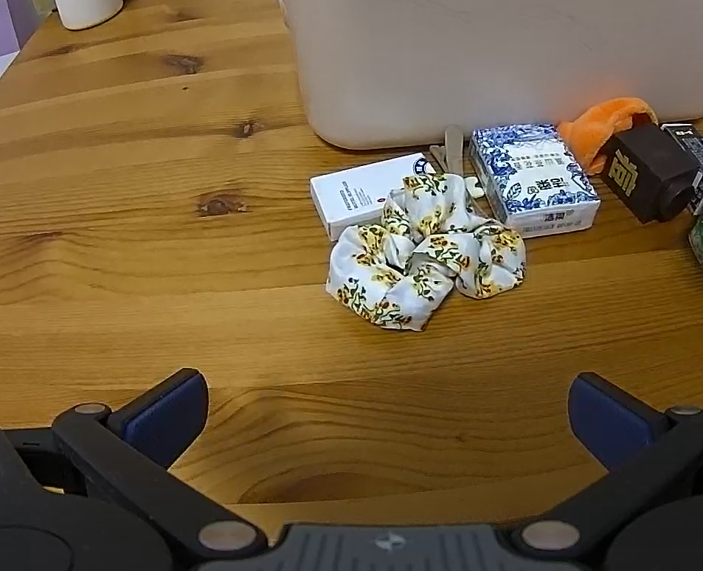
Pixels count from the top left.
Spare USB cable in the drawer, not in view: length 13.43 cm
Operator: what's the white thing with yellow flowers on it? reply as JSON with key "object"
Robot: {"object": "scrunchie"}
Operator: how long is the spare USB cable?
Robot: The spare USB cable is 13.43 cm long.
Operator: Camera-to-pixel (153, 303) range, in cm? Use a full sentence.
Robot: In camera coordinates, pixel (153, 303) has a depth of 24.8 cm.
Operator: Which of the wooden table at pixel (94, 174) or the white box at pixel (359, 194) is the shorter distance from the camera? Use a full sentence.
Robot: In this photo, of the wooden table at pixel (94, 174) and the white box at pixel (359, 194), the one closer to the camera is the white box.
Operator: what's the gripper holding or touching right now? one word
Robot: Nothing
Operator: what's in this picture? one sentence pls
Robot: A wooden table seen past an open two-finger gripper, with a cloth scrunchie, small boxes and packs, and a large pale plastic bin towards the back.
